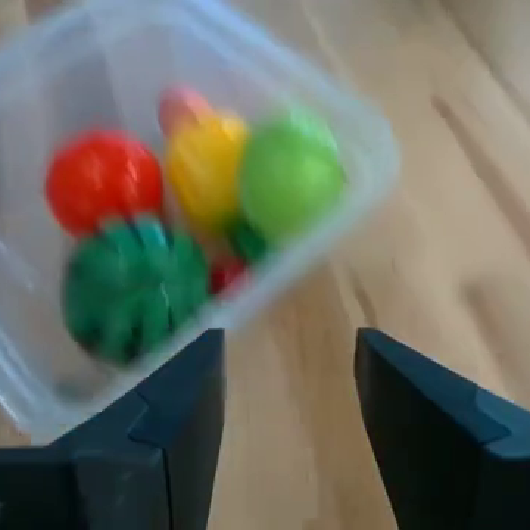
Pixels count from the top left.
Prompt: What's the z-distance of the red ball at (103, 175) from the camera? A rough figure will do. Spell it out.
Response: two hundred sixteen millimetres

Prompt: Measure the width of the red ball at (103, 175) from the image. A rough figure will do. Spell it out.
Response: fifty-three millimetres

